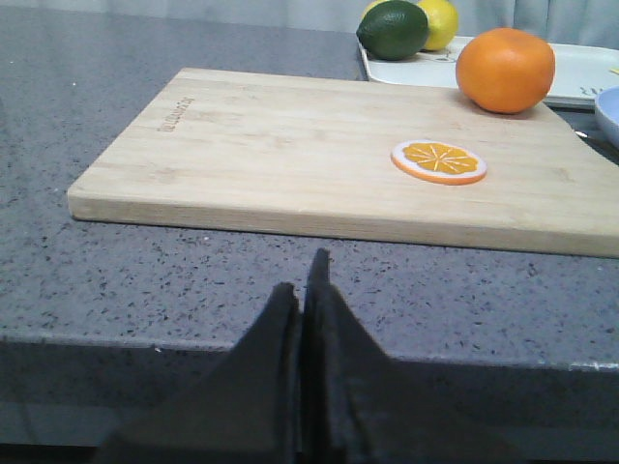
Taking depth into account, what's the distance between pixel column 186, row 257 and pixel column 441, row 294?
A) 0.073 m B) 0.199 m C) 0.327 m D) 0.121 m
D
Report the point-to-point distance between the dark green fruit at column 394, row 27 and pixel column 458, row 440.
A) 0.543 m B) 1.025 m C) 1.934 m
A
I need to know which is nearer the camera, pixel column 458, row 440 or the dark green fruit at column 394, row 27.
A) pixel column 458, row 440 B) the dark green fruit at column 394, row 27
A
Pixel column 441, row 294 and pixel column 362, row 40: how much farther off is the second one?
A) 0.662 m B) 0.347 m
B
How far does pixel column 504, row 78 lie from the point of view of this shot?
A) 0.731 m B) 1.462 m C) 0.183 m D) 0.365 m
D
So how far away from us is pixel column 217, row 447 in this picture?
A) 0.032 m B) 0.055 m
B
